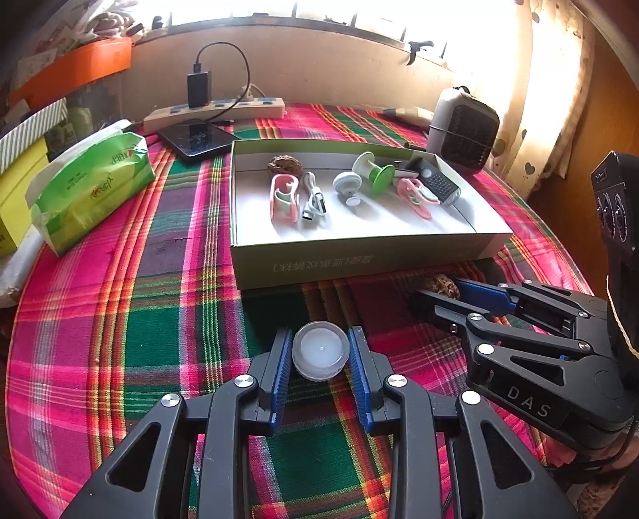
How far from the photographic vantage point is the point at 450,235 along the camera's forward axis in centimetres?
15.2

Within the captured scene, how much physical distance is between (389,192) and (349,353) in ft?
0.608

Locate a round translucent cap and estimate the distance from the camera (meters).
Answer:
(320, 351), 0.111 meters

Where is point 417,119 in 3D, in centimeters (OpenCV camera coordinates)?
(22.1, -34.3, 44.7)

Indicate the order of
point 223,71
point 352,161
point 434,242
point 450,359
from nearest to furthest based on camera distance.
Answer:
point 450,359, point 434,242, point 352,161, point 223,71

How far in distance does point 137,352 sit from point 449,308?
0.578 ft

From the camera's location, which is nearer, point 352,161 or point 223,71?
point 352,161

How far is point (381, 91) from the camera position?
0.496 metres

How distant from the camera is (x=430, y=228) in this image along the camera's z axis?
212mm

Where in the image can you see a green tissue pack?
[92,187]

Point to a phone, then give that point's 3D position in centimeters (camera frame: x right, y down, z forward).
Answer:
(196, 137), at (-16.0, -17.5, 25.8)

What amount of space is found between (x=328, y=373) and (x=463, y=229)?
0.209 meters

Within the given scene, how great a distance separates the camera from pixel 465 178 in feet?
1.081

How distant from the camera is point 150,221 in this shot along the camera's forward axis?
0.550 feet

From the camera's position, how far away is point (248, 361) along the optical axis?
117mm

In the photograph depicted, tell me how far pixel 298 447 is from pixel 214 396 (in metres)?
0.054

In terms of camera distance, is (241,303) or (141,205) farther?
(141,205)

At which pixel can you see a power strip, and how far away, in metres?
[216, 110], 0.318 metres

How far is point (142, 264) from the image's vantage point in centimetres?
14.1

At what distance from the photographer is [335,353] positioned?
11.1 cm

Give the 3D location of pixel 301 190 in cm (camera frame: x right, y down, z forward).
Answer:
(-1.6, -7.3, 21.3)

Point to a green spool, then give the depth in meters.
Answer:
[376, 169], 0.217 meters

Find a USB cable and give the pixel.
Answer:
(313, 202)
